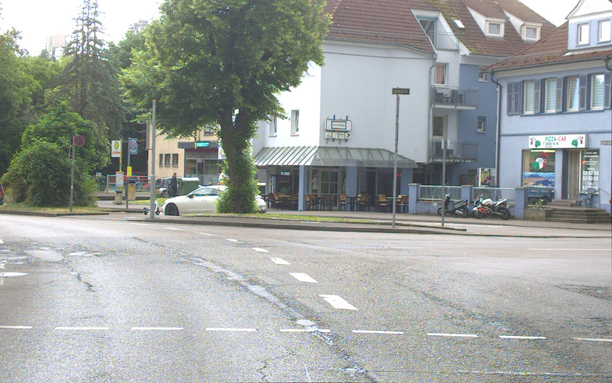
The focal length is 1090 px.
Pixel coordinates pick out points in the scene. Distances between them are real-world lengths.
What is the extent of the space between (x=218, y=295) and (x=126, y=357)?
4.68 meters

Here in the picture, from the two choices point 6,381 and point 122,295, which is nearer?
point 6,381

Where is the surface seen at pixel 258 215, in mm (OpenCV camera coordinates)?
(-1511, 917, 36712)

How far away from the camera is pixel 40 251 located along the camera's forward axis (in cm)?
2000

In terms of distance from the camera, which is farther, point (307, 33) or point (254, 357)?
point (307, 33)

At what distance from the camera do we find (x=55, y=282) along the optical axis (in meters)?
14.8

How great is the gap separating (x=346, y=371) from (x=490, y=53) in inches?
2075

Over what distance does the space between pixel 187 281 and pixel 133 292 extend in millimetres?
1413

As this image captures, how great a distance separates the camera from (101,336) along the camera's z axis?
32.6ft

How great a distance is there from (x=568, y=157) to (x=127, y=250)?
34.0 m

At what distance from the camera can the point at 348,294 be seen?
14.0 metres

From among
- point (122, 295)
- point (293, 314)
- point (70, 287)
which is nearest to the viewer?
point (293, 314)

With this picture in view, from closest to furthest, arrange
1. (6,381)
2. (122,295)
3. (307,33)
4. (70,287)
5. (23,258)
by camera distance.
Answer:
(6,381), (122,295), (70,287), (23,258), (307,33)

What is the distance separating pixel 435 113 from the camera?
5829 centimetres

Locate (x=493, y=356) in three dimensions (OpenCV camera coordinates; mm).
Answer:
(1632, 1442, 9415)

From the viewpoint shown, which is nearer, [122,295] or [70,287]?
[122,295]

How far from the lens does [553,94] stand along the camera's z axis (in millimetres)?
51830

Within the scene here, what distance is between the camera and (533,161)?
174 feet

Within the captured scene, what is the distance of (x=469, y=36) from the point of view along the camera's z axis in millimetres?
60758

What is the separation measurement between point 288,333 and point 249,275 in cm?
600

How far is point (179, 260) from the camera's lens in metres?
18.5

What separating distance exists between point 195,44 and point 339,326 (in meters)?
27.1

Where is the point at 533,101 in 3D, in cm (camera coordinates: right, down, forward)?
(1119, -418, 5324)
